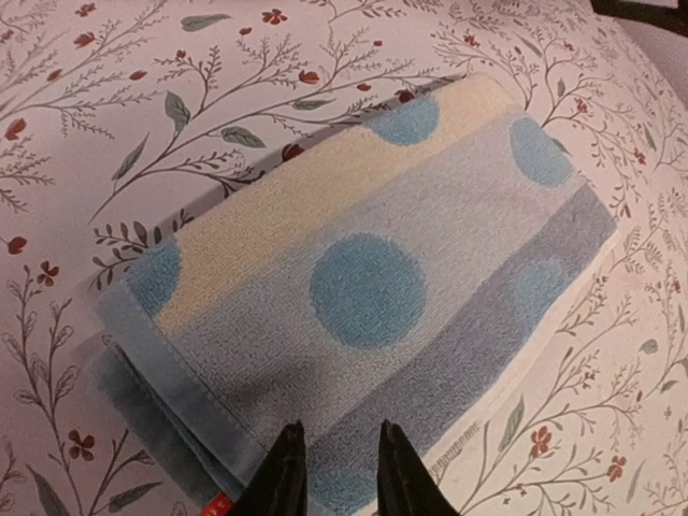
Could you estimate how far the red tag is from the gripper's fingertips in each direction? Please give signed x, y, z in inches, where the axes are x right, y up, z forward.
-1.7, -1.5, 0.5
